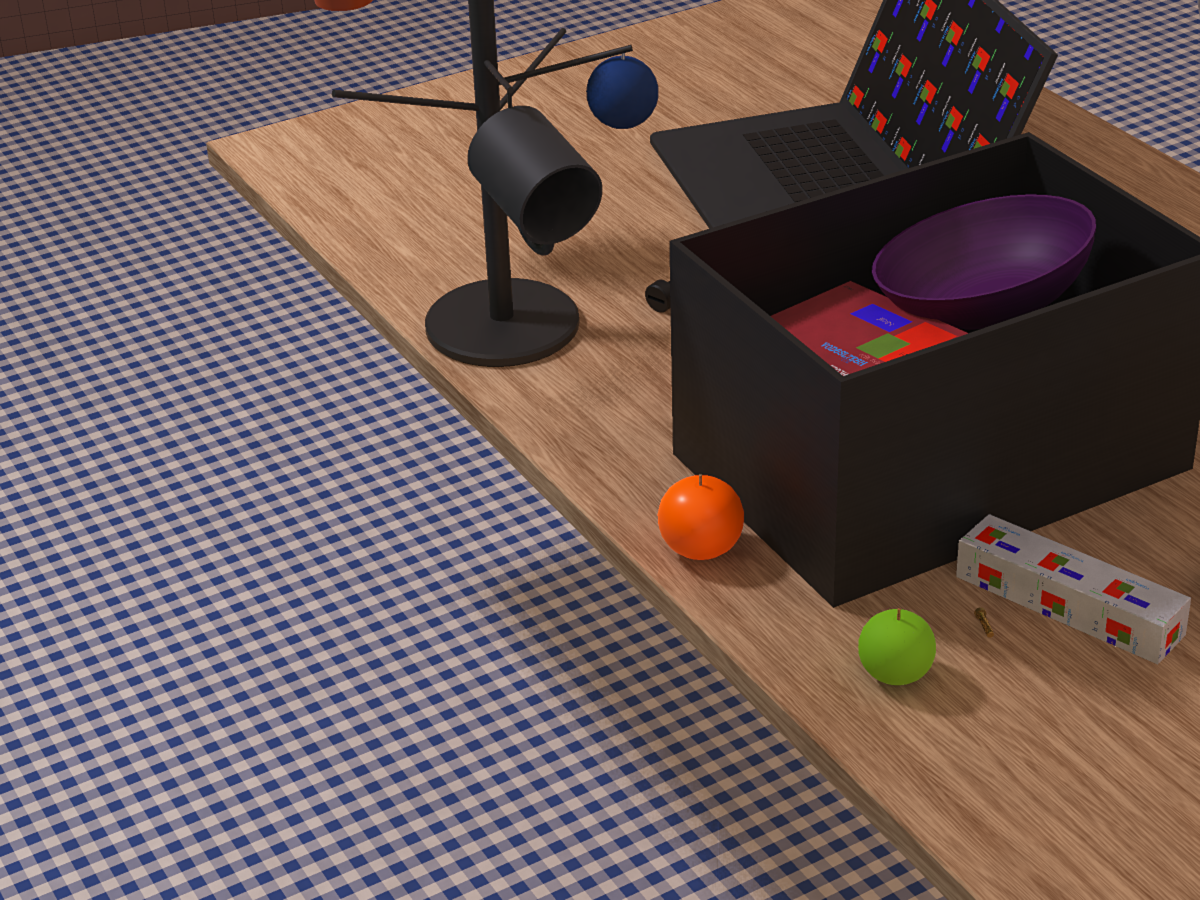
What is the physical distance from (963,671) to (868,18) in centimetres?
125.5

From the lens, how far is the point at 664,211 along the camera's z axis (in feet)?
7.90

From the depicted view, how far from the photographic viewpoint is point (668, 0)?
484.0 centimetres

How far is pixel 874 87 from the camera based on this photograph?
251.9cm

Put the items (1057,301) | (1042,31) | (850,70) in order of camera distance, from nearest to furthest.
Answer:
(1057,301) < (850,70) < (1042,31)

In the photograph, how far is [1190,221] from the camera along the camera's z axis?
7.722 ft

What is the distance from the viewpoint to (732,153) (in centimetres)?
248.8

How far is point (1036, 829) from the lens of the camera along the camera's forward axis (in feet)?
5.33

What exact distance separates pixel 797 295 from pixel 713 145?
0.54 meters

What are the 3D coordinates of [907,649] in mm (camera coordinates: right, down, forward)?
(236, 153, 1726)

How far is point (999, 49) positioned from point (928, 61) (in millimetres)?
134

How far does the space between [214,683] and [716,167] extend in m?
1.05

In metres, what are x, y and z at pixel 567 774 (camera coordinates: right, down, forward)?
(-0.041, 0.411, 2.848)

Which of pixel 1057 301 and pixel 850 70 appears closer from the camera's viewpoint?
pixel 1057 301

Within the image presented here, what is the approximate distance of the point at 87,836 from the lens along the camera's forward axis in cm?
278.4

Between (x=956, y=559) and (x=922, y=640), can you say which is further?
(x=956, y=559)

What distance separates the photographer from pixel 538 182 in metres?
1.89
